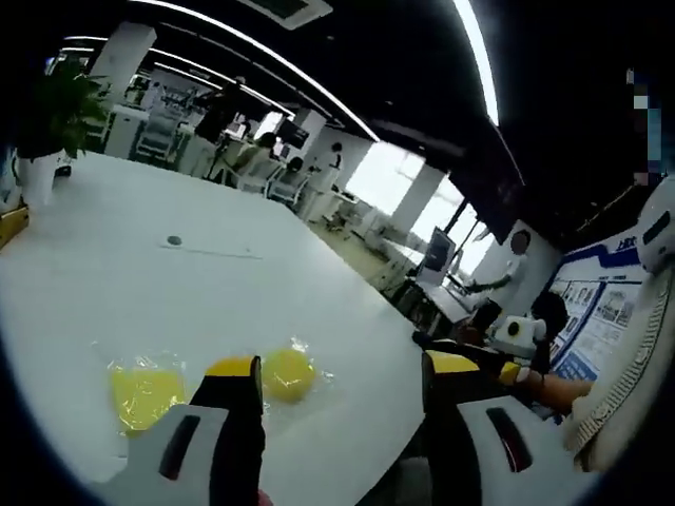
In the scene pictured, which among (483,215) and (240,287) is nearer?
(240,287)

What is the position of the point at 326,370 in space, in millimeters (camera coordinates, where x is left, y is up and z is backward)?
(28, -216, -370)

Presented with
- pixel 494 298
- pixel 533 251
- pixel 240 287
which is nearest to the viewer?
pixel 240 287

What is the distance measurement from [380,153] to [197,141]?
4.712m

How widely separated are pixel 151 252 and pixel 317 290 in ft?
1.469

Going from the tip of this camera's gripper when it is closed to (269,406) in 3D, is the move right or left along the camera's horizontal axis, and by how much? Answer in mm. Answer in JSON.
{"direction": "left", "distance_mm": 97}

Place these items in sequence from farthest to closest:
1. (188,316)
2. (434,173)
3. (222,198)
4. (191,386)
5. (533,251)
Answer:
(434,173), (533,251), (222,198), (188,316), (191,386)

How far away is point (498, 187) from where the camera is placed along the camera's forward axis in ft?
2.585

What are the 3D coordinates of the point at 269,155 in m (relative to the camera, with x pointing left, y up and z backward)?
(0.861, 1.160, -2.383)

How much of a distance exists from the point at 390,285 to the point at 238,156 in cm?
292.5

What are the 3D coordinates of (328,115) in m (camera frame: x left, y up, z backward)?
(0.404, 4.162, -5.840)

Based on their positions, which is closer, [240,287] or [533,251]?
[240,287]

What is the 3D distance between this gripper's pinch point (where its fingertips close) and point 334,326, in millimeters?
411

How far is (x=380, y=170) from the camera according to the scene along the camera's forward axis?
5.498 metres

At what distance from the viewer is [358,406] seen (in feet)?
1.061

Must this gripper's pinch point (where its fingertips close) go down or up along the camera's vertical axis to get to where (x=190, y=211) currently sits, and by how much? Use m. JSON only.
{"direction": "up", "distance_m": 0.180}

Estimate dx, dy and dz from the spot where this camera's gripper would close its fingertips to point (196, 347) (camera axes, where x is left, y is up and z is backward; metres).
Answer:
(0.210, -0.087, -0.131)

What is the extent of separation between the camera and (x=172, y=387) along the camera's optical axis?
0.500ft

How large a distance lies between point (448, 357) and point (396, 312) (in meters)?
0.739

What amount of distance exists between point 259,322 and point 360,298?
0.406 m

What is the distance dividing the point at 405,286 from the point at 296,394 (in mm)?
845

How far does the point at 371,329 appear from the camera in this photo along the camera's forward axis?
0.589m

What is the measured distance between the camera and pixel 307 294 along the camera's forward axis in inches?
22.60

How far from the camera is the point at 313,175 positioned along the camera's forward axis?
3.557 metres

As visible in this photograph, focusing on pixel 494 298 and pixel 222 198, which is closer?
pixel 222 198

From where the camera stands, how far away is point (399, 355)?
539 mm

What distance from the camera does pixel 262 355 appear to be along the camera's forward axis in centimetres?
32.1
